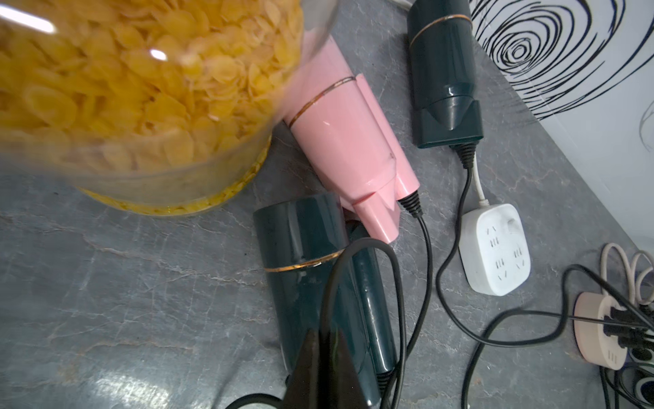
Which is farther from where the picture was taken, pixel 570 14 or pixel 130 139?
pixel 570 14

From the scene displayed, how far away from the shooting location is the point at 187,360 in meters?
0.165

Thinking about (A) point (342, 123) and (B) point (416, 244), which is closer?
(A) point (342, 123)

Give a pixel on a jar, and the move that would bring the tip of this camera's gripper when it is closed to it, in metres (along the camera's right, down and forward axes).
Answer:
[141,88], offset (-0.060, -0.087, -0.021)

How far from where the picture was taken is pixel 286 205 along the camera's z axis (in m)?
0.146

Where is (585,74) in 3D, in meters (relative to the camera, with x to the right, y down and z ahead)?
(0.433, -0.206, 0.379)

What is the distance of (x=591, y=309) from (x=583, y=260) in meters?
0.095

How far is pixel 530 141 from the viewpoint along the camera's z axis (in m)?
0.402

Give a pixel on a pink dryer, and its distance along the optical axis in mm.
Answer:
[347,142], 172 mm

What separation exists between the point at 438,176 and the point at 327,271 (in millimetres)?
221

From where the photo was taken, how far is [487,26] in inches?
15.06

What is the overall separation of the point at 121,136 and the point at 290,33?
74 millimetres

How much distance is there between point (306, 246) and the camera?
146mm

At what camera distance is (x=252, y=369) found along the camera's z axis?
0.594 feet

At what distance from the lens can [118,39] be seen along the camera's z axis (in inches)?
2.78

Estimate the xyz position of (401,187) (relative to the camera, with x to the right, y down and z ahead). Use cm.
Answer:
(7.8, -1.9, 23.3)

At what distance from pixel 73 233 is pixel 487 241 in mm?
380

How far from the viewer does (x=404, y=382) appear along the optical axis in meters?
0.238

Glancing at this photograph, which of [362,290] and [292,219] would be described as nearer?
[292,219]
